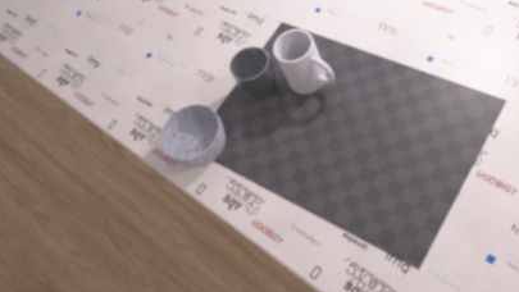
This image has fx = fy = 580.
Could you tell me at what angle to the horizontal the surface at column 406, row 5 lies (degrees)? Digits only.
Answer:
0
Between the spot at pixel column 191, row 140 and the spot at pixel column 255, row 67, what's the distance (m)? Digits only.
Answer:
0.170
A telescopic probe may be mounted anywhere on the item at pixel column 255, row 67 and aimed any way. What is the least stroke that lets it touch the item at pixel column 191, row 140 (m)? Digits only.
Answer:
0.061
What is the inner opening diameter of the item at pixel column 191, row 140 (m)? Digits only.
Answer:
0.102
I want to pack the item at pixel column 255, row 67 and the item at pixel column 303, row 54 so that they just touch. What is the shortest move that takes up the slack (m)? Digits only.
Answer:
0.014
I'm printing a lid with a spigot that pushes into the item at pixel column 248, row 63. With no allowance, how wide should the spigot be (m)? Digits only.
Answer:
0.066
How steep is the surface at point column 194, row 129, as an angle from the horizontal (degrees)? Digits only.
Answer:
0
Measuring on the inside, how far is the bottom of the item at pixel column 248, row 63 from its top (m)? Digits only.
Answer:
0.070
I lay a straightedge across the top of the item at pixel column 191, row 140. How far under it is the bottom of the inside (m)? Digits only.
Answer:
0.036
